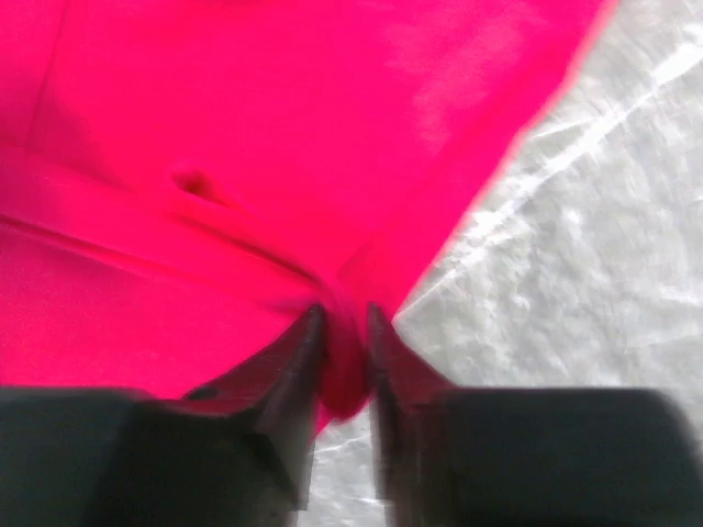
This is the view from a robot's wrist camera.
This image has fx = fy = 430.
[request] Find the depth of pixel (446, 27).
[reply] I'd say 18.0 centimetres.
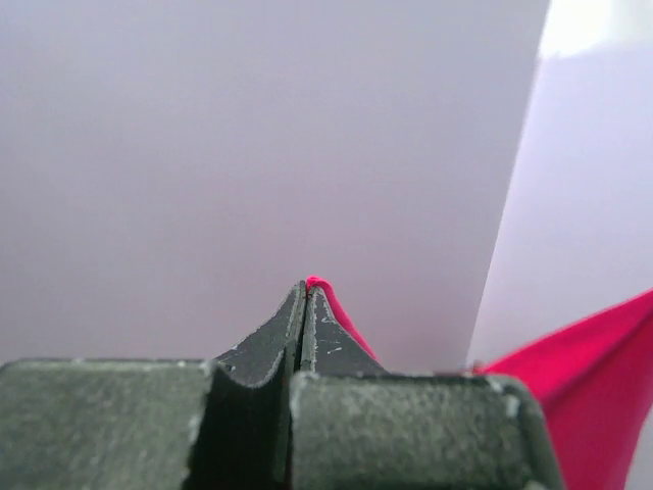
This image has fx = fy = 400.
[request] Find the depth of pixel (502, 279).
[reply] I'd say 105.8 centimetres.
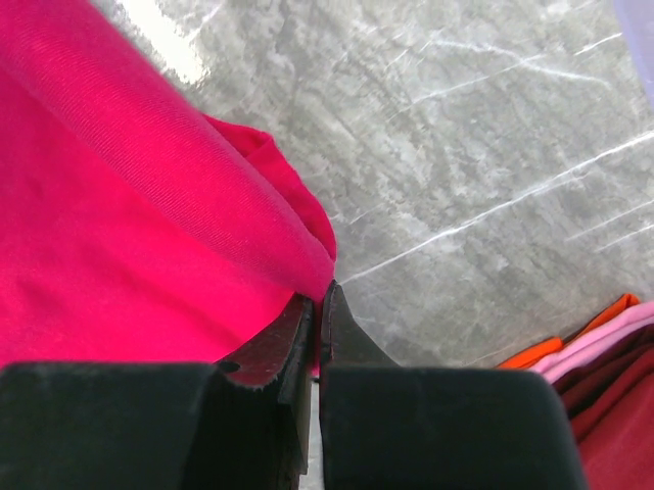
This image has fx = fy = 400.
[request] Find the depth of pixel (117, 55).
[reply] I'd say 12.2 centimetres.
